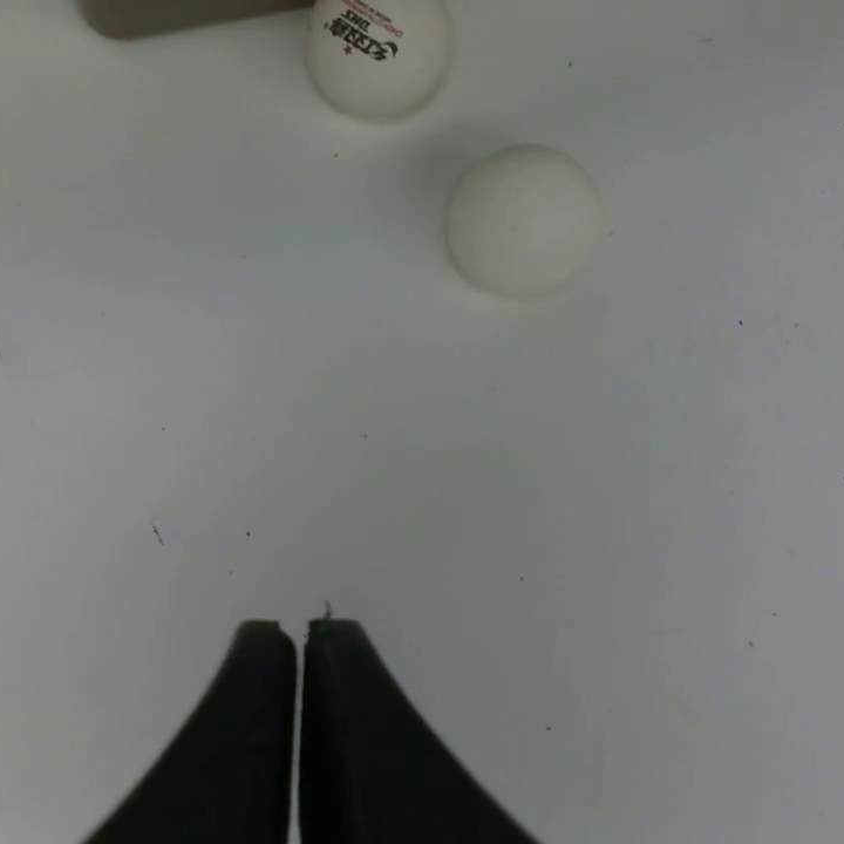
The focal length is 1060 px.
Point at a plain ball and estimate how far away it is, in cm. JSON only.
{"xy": [521, 220], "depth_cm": 27.4}
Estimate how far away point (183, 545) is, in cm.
26.6
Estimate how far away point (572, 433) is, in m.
0.294
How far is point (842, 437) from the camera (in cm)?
30.9
